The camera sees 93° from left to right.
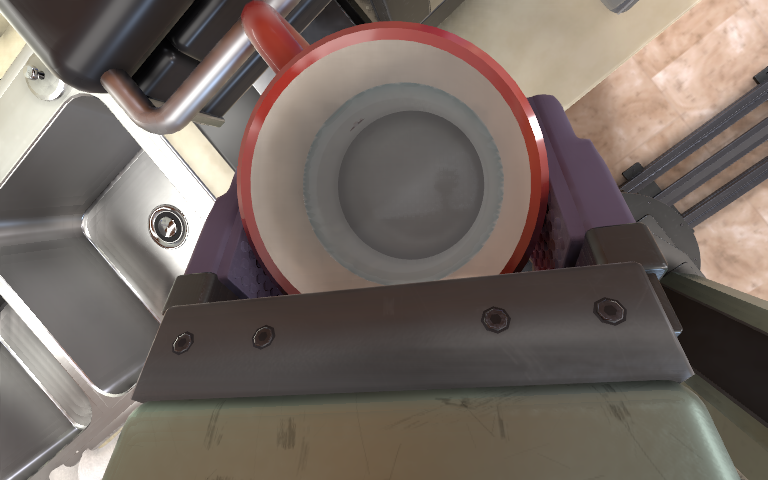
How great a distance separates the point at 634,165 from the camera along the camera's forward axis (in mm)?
1193

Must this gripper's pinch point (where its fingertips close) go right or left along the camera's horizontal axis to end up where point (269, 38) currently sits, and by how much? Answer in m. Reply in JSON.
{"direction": "left", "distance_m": 0.037}

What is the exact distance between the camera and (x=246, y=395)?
0.06m

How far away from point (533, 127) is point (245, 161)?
72 millimetres

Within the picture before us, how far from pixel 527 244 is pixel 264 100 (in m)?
0.07

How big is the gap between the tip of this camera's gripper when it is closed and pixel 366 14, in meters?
0.38

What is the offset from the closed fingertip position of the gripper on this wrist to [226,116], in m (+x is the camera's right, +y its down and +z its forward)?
(-0.192, -0.120, 0.301)

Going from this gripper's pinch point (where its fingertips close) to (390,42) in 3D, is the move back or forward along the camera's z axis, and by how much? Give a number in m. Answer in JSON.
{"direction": "back", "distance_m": 0.041}

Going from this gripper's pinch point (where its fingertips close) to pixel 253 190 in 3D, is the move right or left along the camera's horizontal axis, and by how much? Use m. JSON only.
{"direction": "left", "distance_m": 0.041}

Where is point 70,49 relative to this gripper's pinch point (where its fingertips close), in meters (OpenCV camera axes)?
(-0.135, -0.053, 0.022)

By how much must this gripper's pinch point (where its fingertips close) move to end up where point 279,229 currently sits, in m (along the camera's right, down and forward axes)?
(-0.037, 0.023, -0.018)

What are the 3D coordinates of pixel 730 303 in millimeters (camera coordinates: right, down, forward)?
(742, 136, 775)

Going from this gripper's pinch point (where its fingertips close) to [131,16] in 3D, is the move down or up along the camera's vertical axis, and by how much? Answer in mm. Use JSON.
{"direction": "up", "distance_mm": 66}

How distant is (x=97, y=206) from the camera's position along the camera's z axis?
2.444 feet

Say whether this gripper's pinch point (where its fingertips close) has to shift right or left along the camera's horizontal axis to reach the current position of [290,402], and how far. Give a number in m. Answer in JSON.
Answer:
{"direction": "left", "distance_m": 0.021}

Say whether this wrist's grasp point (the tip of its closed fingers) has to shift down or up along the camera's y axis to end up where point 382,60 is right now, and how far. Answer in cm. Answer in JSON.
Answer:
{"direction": "up", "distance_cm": 2.3}

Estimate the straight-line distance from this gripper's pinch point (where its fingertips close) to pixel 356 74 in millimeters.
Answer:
34

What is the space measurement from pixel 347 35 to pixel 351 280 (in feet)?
0.25

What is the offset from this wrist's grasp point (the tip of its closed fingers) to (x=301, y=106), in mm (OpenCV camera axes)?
(-29, -13, -23)

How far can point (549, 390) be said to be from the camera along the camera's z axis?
54 millimetres
